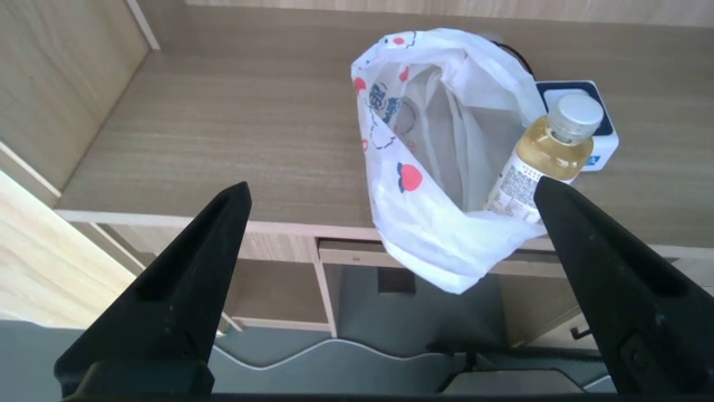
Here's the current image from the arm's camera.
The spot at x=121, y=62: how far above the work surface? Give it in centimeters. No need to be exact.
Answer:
3
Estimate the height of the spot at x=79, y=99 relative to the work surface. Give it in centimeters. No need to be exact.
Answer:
5
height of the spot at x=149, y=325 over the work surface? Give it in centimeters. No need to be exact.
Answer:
30
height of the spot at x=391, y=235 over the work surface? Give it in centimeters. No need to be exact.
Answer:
5
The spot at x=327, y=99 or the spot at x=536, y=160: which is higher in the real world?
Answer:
spot at x=536, y=160
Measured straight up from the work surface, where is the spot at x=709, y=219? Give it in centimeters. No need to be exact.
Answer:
0
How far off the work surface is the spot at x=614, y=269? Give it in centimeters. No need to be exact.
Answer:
30
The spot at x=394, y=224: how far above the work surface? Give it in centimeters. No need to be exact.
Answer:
6
